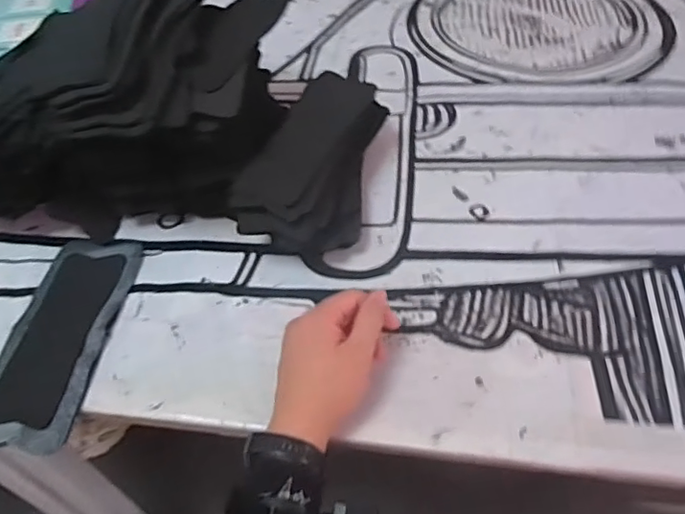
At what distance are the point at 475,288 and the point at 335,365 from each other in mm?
182

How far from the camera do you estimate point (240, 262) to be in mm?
621

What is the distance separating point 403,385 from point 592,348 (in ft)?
0.571

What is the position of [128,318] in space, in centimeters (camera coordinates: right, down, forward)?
(-21.4, 6.2, 58.7)

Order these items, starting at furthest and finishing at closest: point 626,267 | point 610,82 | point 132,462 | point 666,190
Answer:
point 132,462
point 610,82
point 666,190
point 626,267

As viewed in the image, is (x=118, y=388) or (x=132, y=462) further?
(x=132, y=462)

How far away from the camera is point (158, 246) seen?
2.124ft

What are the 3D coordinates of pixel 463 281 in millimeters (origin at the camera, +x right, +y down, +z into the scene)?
(121, 24, 580)

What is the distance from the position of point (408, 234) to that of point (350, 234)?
7.3cm

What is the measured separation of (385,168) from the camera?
0.700 meters

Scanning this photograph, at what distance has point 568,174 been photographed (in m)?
0.662

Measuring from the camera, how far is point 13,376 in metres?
0.550

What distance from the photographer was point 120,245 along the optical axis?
2.145ft

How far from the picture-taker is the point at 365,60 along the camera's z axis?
0.859 meters

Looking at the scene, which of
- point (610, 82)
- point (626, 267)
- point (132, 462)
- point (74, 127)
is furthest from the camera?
point (132, 462)

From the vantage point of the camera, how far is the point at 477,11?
36.84 inches

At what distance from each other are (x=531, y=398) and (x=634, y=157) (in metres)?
0.347

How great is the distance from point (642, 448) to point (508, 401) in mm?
109

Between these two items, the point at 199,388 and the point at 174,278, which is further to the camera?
the point at 174,278

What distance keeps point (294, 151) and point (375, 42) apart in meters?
0.397

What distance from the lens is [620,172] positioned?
65.8 cm

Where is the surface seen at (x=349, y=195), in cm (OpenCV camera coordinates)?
(0.7, -6.4, 59.9)
